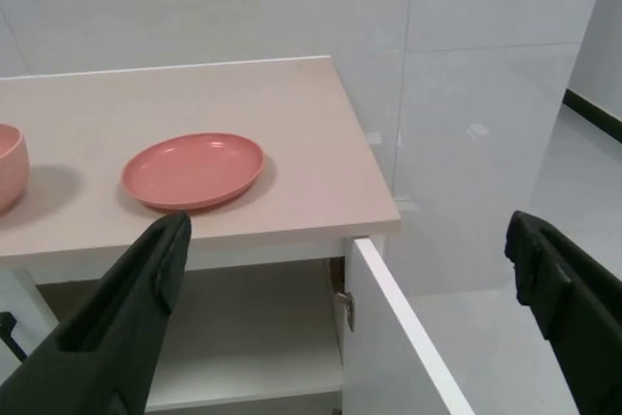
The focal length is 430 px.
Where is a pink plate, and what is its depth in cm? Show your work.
Position in the image: (198, 168)
Edge pixels: (122, 178), (262, 165)
Apparent size = √((262 - 122)² + (178 - 165)²) = 141 px
Actual size ≈ 16.4 cm
Distance = focal length × actual size / apparent size = 430 × 16.4 / 141 = 50.0 cm
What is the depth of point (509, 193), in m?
1.258
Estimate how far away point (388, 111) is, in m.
1.024
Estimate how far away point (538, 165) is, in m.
1.188
